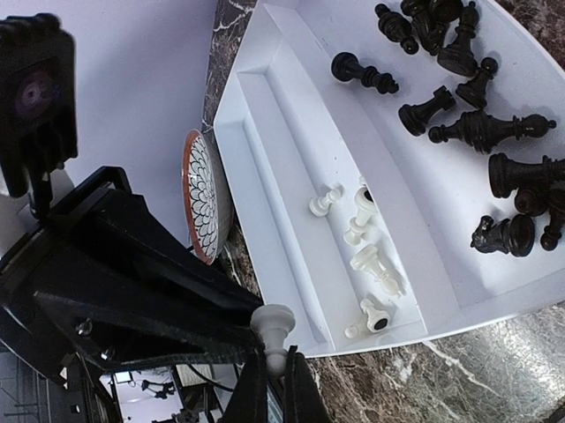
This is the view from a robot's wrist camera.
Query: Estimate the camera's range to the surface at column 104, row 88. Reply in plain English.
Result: The surface at column 104, row 88 sits about 0.447m away.
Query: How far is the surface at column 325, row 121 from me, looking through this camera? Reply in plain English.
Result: The surface at column 325, row 121 sits about 0.214m away.
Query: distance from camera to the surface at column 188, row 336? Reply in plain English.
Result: 0.090m.
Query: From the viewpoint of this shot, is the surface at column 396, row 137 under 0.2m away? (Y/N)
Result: Y
